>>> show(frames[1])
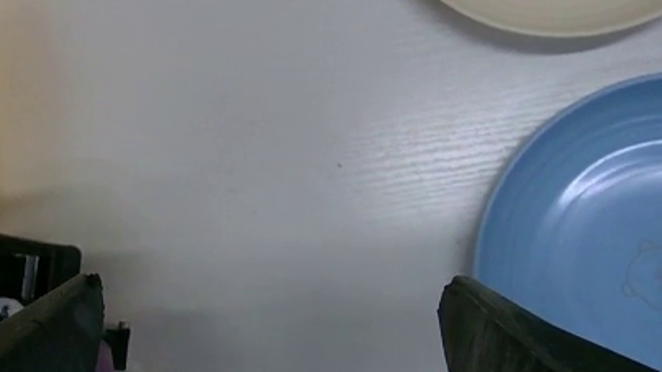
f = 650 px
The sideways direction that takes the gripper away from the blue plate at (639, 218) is left.
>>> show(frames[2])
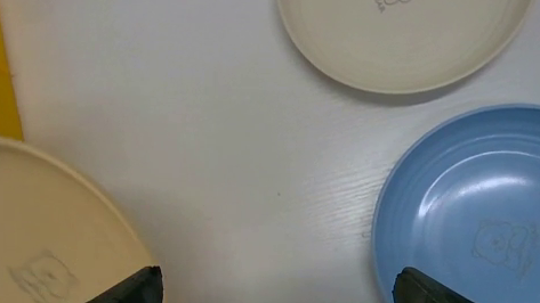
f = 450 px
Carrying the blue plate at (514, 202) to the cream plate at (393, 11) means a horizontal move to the left in the frame.
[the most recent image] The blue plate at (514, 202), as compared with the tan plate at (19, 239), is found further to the right in the image.
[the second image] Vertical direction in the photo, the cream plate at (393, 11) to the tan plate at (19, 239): down.
